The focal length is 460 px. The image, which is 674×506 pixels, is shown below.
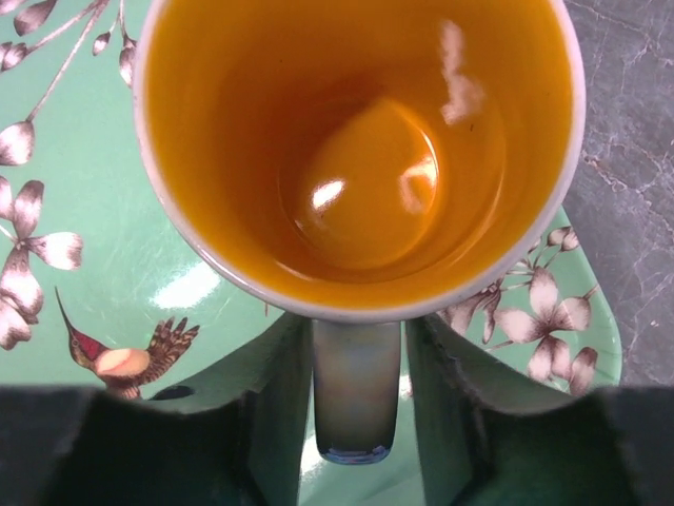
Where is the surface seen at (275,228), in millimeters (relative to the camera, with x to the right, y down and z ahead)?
(-17, -7, 133)

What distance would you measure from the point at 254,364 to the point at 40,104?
19.1 centimetres

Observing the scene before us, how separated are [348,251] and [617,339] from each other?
0.414 ft

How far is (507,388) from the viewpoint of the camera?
7.3 cm

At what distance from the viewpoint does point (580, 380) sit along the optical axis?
19.7 cm

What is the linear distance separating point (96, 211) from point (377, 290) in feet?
0.556

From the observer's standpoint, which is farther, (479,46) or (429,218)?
(429,218)

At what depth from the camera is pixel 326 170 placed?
0.148 metres

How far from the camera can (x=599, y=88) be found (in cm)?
20.4

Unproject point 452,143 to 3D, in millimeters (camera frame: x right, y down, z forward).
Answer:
(35, -33, 134)

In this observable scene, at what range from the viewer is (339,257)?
0.147 meters

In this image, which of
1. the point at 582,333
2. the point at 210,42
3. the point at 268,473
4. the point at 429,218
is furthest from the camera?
the point at 582,333

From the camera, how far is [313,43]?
122mm

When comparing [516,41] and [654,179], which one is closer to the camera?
[516,41]

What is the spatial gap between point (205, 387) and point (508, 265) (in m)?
0.059

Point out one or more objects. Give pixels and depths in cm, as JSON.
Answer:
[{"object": "orange-lined cup", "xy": [362, 148], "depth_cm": 14.6}]

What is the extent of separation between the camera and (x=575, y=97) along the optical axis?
8.4 centimetres

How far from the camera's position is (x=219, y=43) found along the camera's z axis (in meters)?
0.103
